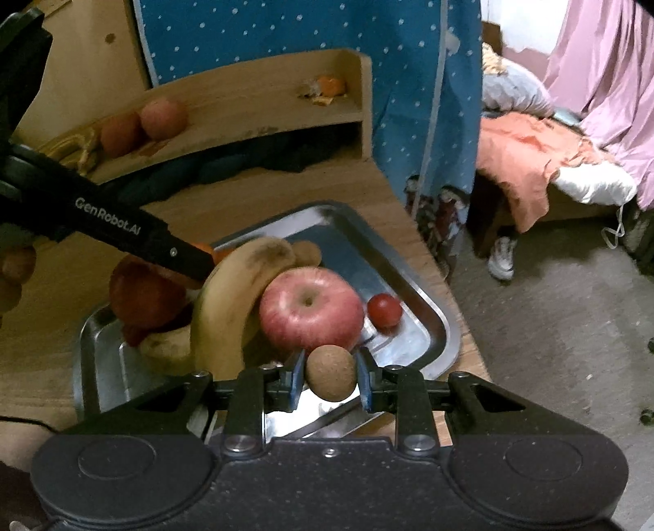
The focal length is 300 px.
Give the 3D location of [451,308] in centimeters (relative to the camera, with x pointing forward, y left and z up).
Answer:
(22.7, -9.5, -2.1)

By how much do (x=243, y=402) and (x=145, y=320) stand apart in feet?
0.551

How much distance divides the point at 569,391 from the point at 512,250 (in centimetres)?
64.4

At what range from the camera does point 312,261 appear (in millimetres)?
248

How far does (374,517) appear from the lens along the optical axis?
0.037 metres

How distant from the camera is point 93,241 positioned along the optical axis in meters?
0.325

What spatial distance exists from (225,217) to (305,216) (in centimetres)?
9.7

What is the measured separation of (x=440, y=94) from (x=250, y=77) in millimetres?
275

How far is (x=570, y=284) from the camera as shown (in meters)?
1.085

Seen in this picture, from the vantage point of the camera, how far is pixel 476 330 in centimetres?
100.8

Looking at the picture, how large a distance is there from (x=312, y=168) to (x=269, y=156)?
0.059 meters

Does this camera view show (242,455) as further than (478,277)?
No

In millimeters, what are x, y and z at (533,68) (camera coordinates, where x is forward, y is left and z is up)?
(1581, -1628, 1713)

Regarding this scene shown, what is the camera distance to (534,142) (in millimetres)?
1042

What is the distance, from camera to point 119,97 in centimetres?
32.2

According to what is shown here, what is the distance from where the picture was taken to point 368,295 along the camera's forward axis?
9.50 inches

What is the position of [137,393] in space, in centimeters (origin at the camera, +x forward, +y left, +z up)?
(19.6, 15.3, -8.9)

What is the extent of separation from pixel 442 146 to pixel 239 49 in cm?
34.9

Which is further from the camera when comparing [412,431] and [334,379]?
[334,379]

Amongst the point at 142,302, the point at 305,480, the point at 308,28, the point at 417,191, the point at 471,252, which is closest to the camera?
the point at 305,480

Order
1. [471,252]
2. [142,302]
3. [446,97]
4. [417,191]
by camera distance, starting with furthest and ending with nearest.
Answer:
[471,252], [417,191], [446,97], [142,302]

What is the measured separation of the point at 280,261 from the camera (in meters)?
0.207

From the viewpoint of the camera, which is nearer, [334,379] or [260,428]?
[260,428]
